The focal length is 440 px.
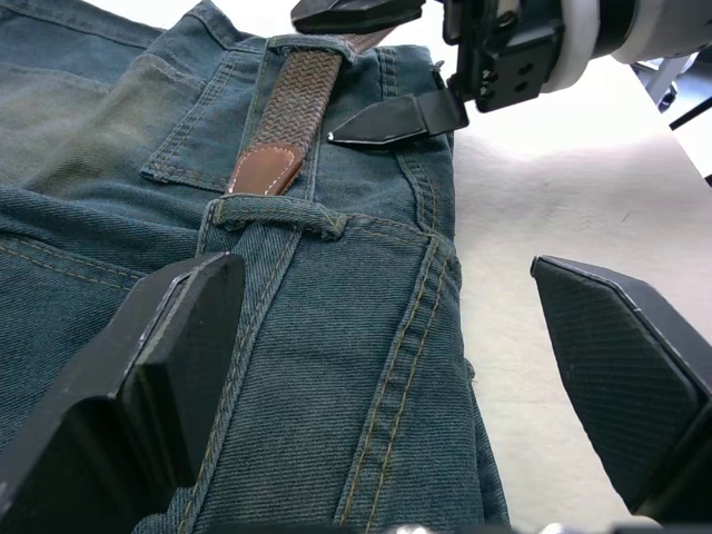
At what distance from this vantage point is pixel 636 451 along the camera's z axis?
0.223 ft

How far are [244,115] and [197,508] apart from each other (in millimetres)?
198

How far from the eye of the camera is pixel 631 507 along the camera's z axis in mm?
69

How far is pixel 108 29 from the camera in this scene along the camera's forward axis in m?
0.288

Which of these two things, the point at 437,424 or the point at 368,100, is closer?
the point at 437,424

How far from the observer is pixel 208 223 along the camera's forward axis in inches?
7.30

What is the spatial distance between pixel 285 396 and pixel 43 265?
10.9cm

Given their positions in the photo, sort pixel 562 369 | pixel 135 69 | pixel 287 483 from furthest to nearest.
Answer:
pixel 135 69, pixel 287 483, pixel 562 369

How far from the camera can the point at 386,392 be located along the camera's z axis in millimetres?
154

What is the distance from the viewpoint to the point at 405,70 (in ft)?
0.884

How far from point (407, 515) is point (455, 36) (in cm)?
19.3

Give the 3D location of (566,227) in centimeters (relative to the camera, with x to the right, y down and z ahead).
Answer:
(12.7, -2.3, 26.3)

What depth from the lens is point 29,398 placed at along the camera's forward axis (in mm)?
145

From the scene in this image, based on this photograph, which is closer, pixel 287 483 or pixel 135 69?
pixel 287 483

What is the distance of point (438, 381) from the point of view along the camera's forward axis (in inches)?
6.39

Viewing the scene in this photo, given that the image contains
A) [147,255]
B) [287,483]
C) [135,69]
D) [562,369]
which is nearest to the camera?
[562,369]

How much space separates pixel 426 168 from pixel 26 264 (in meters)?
0.185

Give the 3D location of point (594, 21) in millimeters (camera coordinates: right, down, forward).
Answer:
(98, -100, 177)

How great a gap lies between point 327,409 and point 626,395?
98 mm

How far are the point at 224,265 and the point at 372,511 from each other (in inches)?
3.65

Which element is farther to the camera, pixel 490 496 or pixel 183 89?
pixel 183 89

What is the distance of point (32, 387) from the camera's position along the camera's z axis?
14.7 centimetres

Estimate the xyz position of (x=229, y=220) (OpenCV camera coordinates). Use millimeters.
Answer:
(-53, -19, 185)
